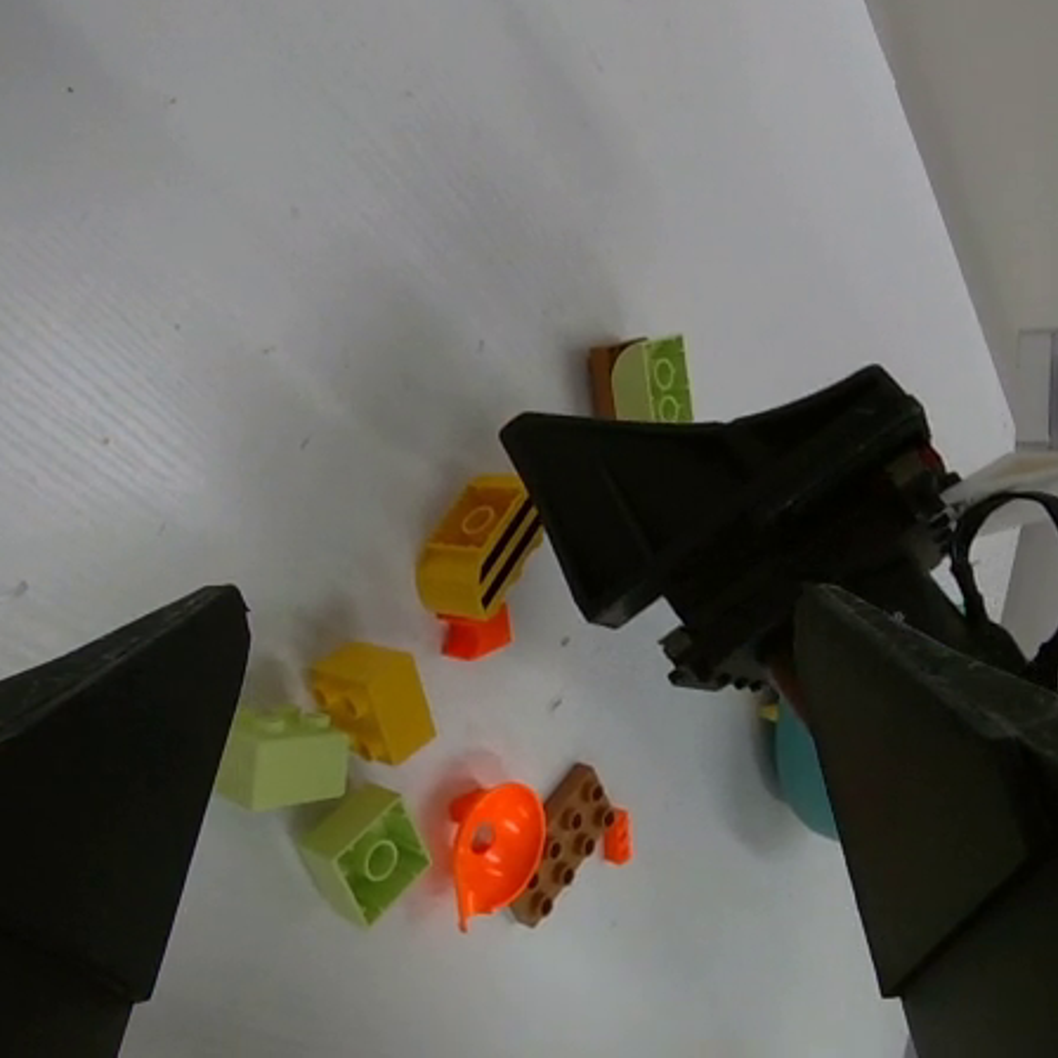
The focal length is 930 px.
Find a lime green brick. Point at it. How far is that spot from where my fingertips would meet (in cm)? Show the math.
Where the fingertips would meet: at (513, 605), depth: about 14.9 cm
Lime green brick: at (362, 856), depth: about 29.7 cm
Ahead = object depth - fingertip depth = 29.7 - 14.9 = 14.8 cm
Right of the fingertips: about -5.5 cm
Down from the fingertips: about 9.7 cm
Total distance = sqrt(ahead^2 + right^2 + down^2) = sqrt(14.8^2 + (-5.5)^2 + 9.7^2) = 18.5 cm
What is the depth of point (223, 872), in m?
0.28
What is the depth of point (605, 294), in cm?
41.1
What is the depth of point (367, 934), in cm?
32.5
